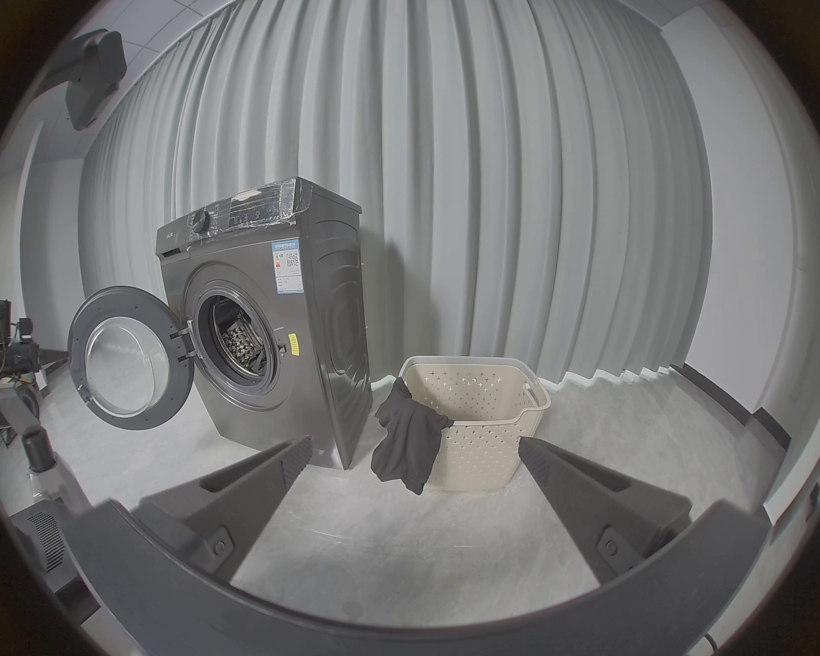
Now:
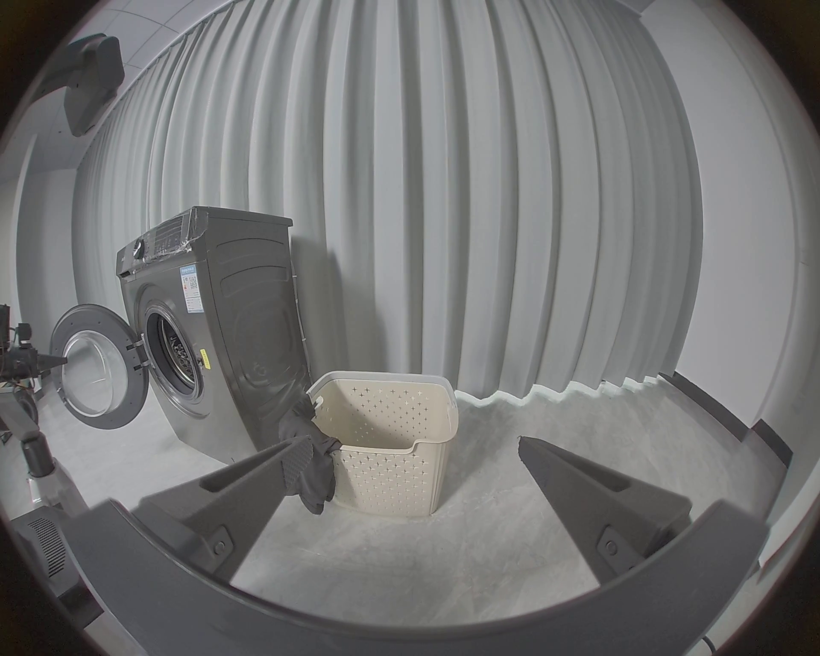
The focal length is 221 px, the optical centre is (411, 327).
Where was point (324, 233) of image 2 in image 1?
[382, 225]
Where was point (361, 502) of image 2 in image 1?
[448, 480]
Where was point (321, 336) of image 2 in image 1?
[375, 325]
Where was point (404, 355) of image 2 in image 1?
[458, 345]
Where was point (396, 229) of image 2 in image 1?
[458, 224]
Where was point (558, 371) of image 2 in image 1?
[588, 360]
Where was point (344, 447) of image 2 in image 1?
[455, 423]
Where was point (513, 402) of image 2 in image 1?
[550, 387]
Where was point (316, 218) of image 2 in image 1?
[376, 209]
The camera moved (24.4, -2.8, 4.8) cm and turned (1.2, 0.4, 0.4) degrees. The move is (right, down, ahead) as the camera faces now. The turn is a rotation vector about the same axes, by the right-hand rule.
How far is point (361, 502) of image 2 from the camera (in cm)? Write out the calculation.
In image 1: (448, 480)
Lens distortion: too large to triangulate
Estimated depth ≈ 50.9 cm
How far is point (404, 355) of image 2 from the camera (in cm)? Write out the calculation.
In image 1: (458, 345)
Lens distortion: small
Corrected for the turn = (458, 345) rotated by (-1.2, -0.4, -0.4) degrees = (457, 349)
Parallax in x = 457 - 404 = 53 px
Pixels from centre = 457 - 411 = 46 px
Depth = (focal length × move right - pixels from centre × move ahead) / parallax = (221 × 24.4 - 46 × 4.8) / 53 = (5392.4 - 220.8) / 53 = 5171.6 / 53 = 97.6 cm
